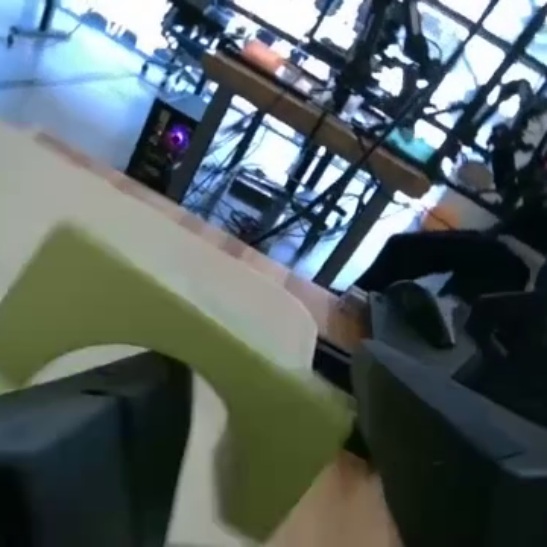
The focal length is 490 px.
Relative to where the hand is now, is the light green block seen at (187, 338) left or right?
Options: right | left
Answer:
left
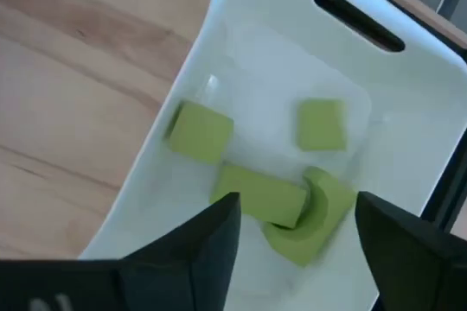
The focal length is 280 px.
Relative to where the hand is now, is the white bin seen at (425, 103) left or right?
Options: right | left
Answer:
right
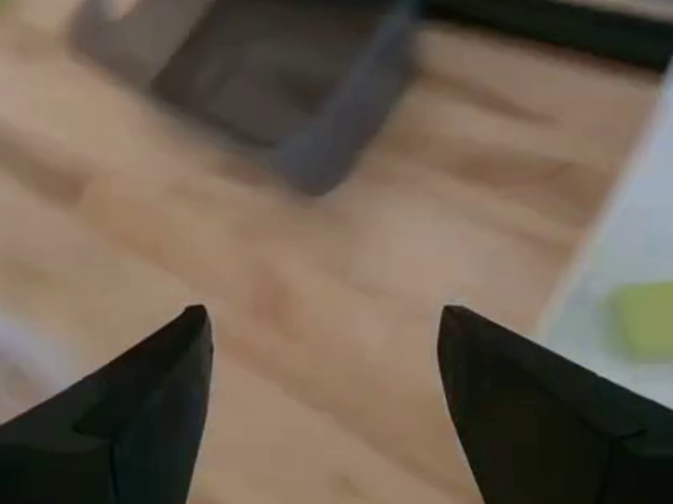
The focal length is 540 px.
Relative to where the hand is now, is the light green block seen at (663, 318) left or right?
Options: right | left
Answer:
right
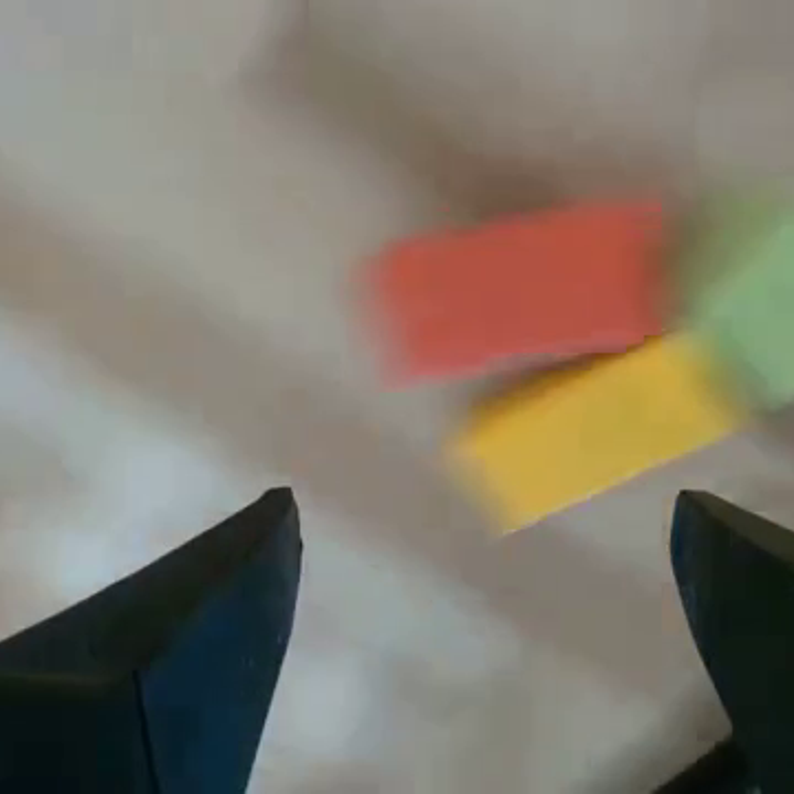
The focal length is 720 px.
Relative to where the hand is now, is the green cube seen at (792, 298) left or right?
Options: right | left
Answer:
right
